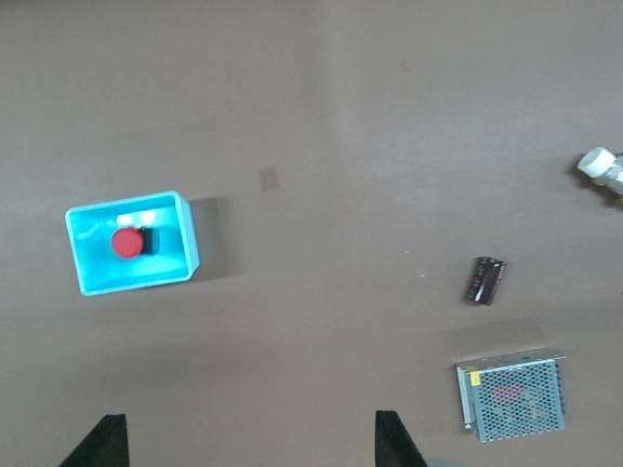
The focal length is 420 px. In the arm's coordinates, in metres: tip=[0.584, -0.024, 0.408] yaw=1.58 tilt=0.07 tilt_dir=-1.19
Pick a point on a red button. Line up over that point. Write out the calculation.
Red button: pixel (127, 240)
Where the gripper would land: (293, 274)
Offset right in the picture ≈ -0.196 m
Offset up in the picture ≈ 0.055 m
Picture right, in the arm's axes = (cos(yaw), sin(yaw)) = (cos(1.58), sin(1.58)) = (-0.009, 1.000)
Picture up, in the arm's axes = (-sin(yaw), cos(yaw)) = (-1.000, -0.009)
Move = offset right × picture right + offset up × picture up = -0.196 × (-0.009, 1.000) + 0.055 × (-1.000, -0.009) = (-0.053, -0.196) m
New position = tip + move = (0.584, -0.024) + (-0.053, -0.196) = (0.531, -0.220) m
Length of the move = √((-0.053)² + (-0.196)²) = 0.203 m
Already lined up (within 0.02 m)? 0.203 ≥ 0.02, so no
